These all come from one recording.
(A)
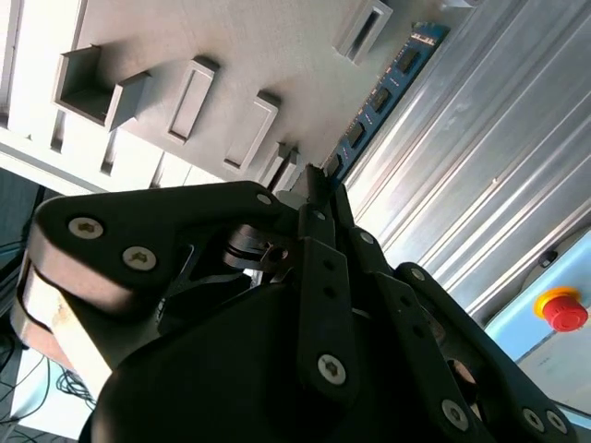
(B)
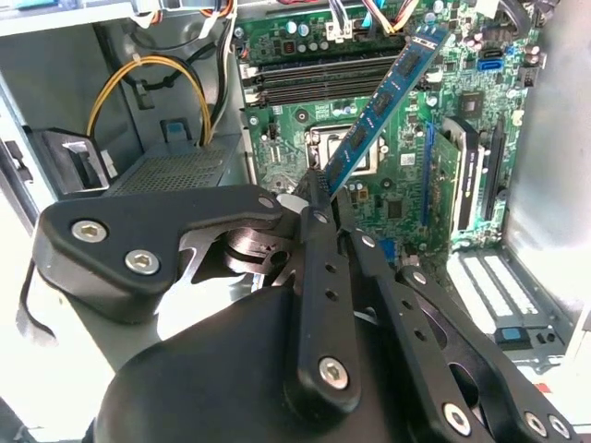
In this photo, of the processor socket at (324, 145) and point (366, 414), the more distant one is the processor socket at (324, 145).
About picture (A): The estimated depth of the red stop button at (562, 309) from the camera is 0.29 meters.
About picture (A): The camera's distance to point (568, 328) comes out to 0.29 meters.
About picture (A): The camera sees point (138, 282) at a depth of 0.07 meters.
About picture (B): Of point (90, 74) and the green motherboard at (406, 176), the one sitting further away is the green motherboard at (406, 176).
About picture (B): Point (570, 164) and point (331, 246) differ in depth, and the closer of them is point (331, 246).
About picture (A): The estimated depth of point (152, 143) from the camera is 0.27 meters.
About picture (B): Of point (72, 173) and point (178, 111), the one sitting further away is point (178, 111).
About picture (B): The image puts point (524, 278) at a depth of 0.35 meters.
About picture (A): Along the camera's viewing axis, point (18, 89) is 0.26 meters out.
